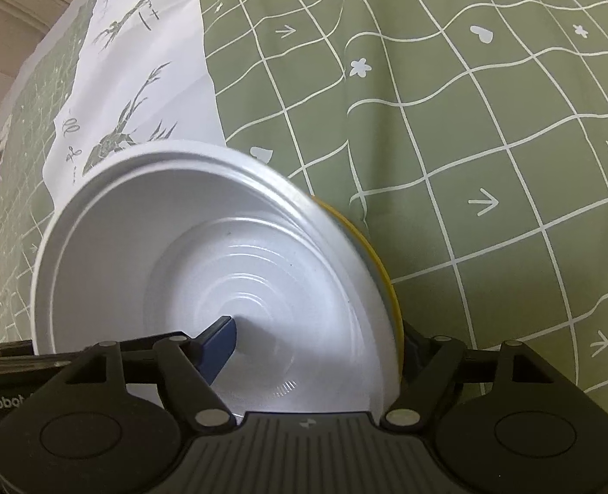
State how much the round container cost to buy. I can't tell what the container cost from the photo.
What depth does the camera see the green checked tablecloth at x=478, y=127 at (cm)? Answer in JSON. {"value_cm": 14.9}
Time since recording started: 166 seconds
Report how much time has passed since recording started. 166 seconds
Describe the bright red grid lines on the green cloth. The grid lines on the green cloth are white, not red.
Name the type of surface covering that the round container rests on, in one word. Tablecloth
depth from camera for the spot at pixel x=392, y=219
In cm, please. Answer in JSON. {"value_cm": 16.1}
